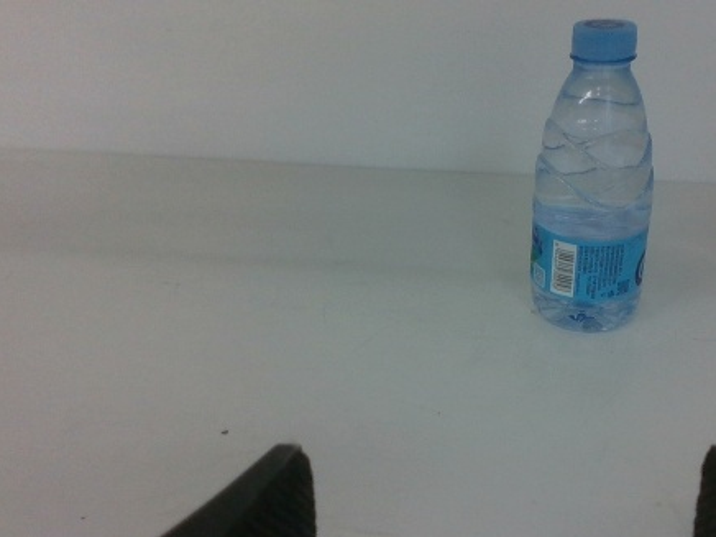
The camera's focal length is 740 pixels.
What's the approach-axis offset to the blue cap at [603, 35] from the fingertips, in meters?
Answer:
0.268 meters
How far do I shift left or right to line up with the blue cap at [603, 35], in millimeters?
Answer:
55 millimeters to the right
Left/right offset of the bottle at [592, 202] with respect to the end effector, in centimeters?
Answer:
5.5 centimeters to the right
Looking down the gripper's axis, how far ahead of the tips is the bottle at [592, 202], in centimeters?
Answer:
27.6 centimeters
